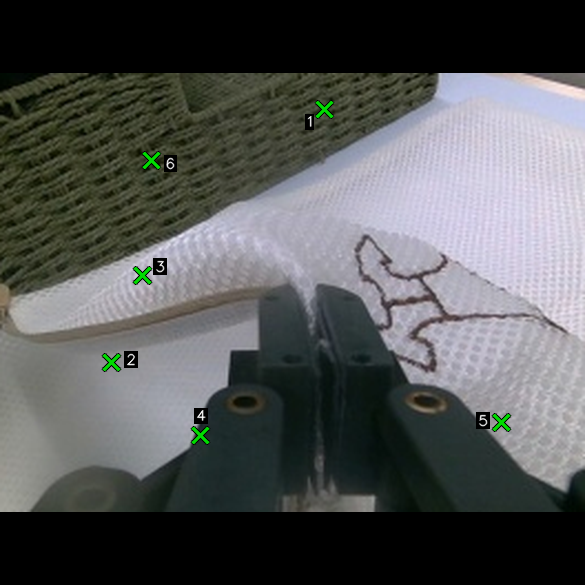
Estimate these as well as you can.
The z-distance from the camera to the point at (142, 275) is 210 millimeters.
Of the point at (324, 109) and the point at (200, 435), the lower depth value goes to the point at (200, 435).
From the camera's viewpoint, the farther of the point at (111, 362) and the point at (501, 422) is the point at (111, 362).
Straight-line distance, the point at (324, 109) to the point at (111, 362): 232 millimeters.
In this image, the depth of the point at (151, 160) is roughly 292 millimeters.
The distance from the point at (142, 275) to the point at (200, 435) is 158 millimeters.
